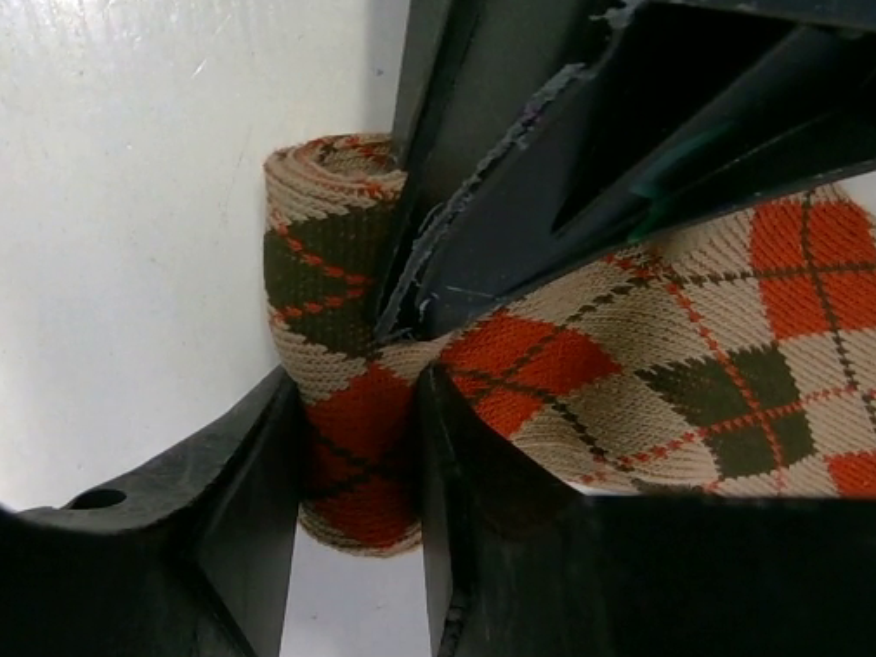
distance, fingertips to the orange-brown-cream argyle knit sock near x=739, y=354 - 8.4 cm
